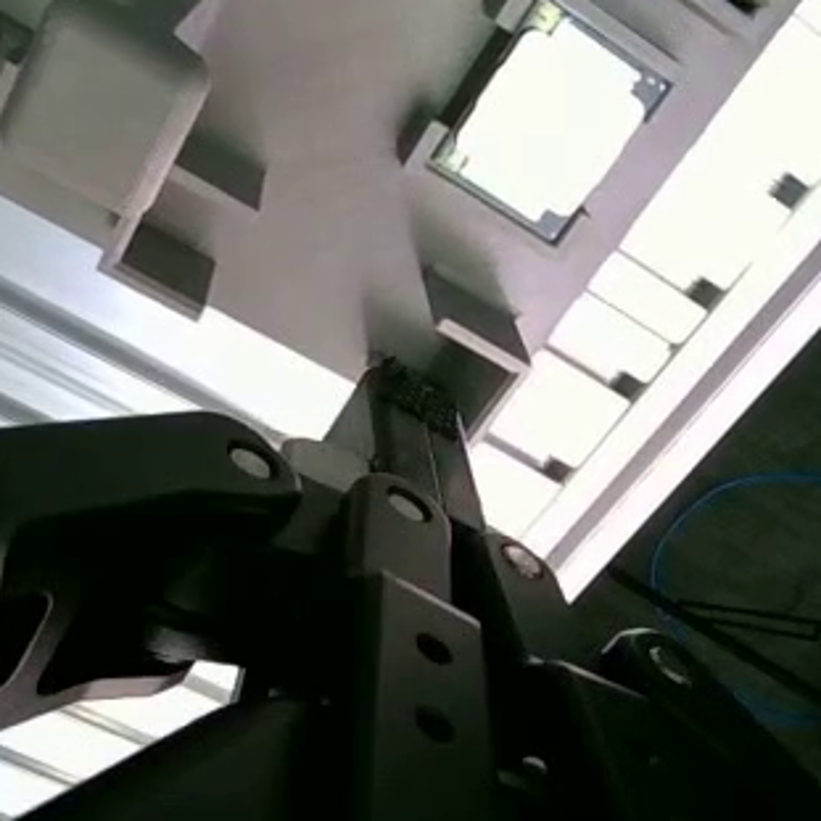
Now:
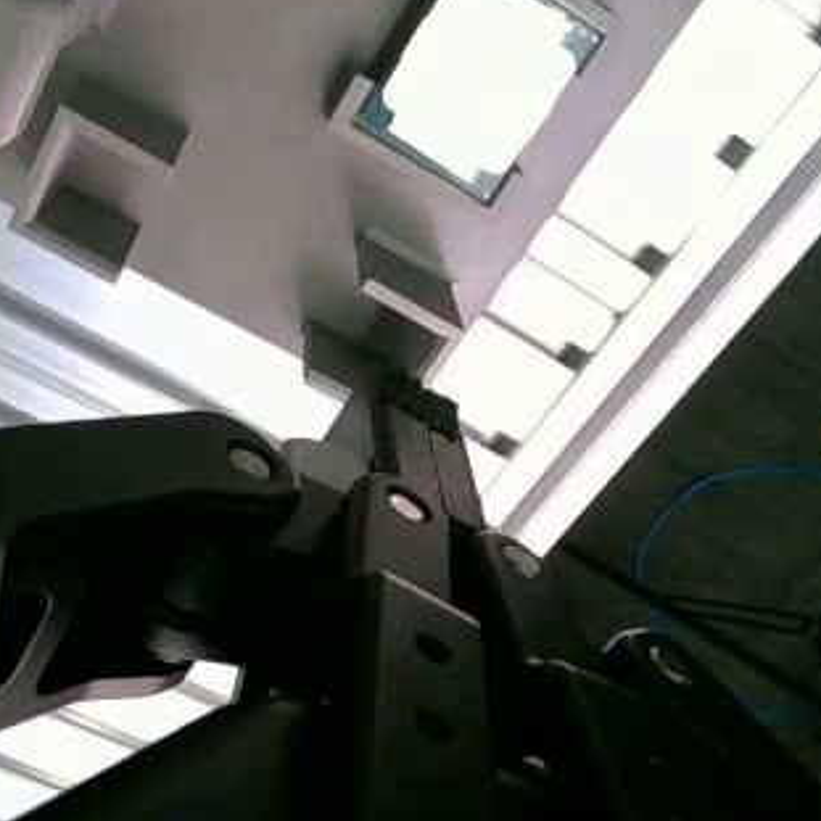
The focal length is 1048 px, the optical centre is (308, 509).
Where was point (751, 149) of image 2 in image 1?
[806, 188]
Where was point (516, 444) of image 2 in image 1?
[570, 470]
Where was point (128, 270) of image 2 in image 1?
[210, 309]
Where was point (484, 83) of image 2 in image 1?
[556, 129]
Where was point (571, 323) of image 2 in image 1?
[628, 354]
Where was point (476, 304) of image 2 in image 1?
[538, 338]
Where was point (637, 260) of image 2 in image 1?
[692, 293]
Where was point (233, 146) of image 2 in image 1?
[308, 187]
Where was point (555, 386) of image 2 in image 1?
[611, 415]
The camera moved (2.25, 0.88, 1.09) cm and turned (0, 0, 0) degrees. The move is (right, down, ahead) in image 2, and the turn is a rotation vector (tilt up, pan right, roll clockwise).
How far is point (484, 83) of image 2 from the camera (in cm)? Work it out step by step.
Match in image 1: (556, 129)
Lens distortion: small
Corrected for the turn = (556, 129) rotated by (0, 0, 0) degrees = (556, 129)
Parallax in x = 556 - 484 = 72 px
Pixels from centre = 556 - 308 = 248 px
Depth = (focal length × move right - pixels from centre × move ahead) / parallax = (1048 × 2.25 - 248 × 1.09) / 72 = (2358 - 270.32) / 72 = 2087.68 / 72 = 29.0 cm
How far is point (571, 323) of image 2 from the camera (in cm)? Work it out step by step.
Match in image 1: (628, 354)
Lens distortion: small
Corrected for the turn = (628, 354) rotated by (0, 0, 0) degrees = (628, 354)
Parallax in x = 628 - 571 = 57 px
Pixels from centre = 628 - 308 = 320 px
Depth = (focal length × move right - pixels from centre × move ahead) / parallax = (1048 × 2.25 - 320 × 1.09) / 57 = (2358 - 348.8) / 57 = 2009.2 / 57 = 35.2 cm
